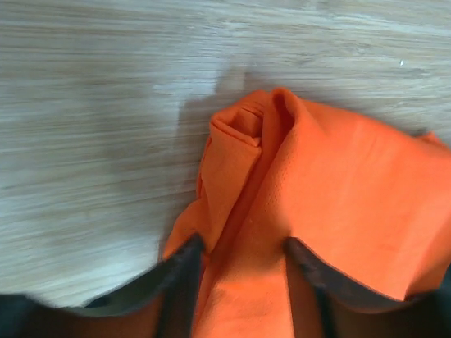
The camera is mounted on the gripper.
How far do the fingertips need to slide left or right to match up with the orange cloth @ [384, 201]? Report lengths in cm. The lateral shift required before the jaws line up with the orange cloth @ [384, 201] is 8 centimeters right.
In this picture, how far from the camera is the orange cloth @ [384, 201]? Report lengths in cm. The camera is separated from the orange cloth @ [384, 201] by 19 centimeters.
